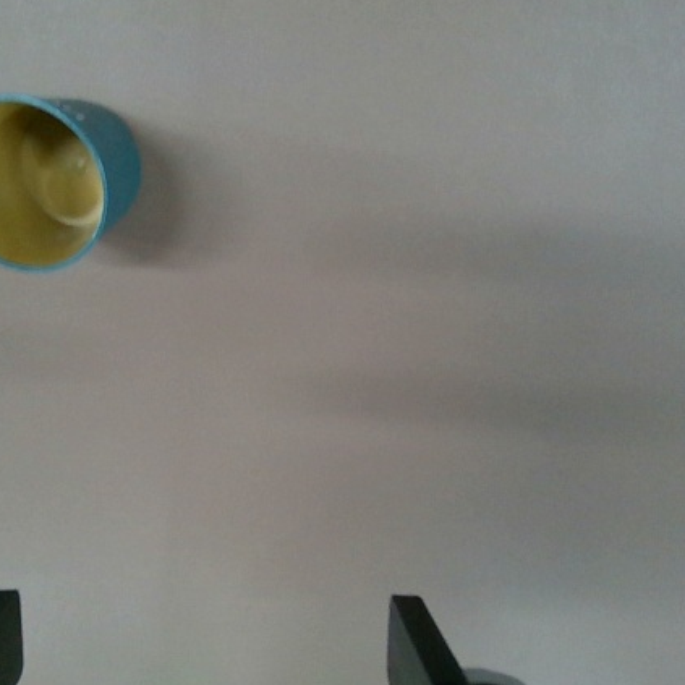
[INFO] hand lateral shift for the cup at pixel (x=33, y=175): 12.1 cm to the left
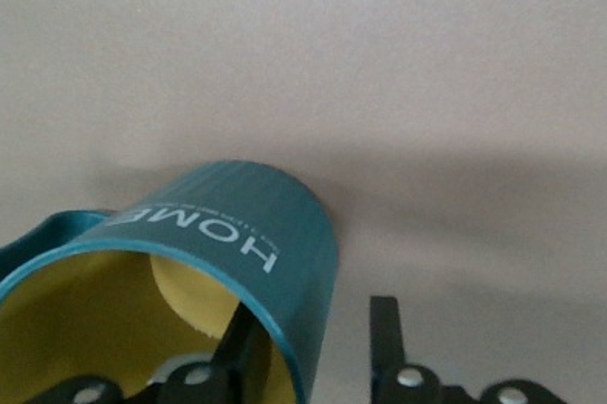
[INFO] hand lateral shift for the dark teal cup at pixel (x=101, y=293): 7.7 cm to the left
